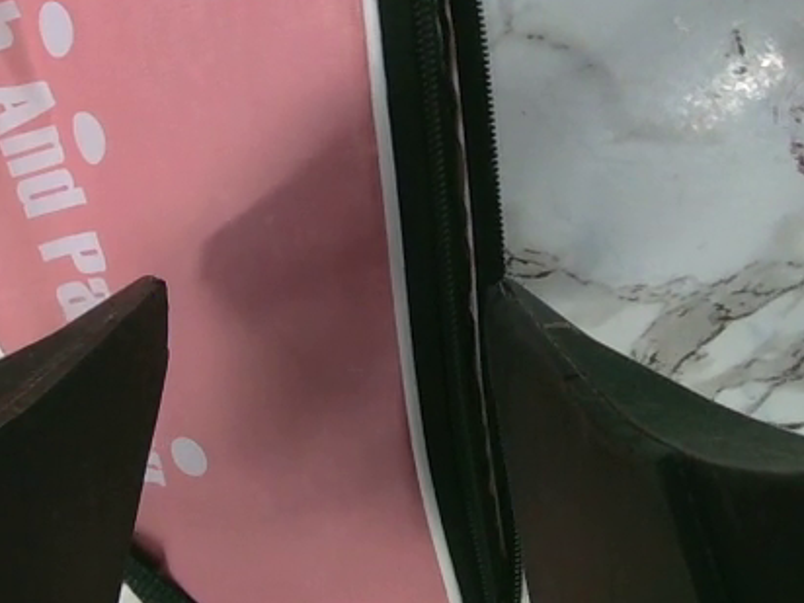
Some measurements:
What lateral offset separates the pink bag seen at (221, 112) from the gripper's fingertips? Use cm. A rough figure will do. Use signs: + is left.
2

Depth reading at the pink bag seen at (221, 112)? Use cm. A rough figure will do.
16

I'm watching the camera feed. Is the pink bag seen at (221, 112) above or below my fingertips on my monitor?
above

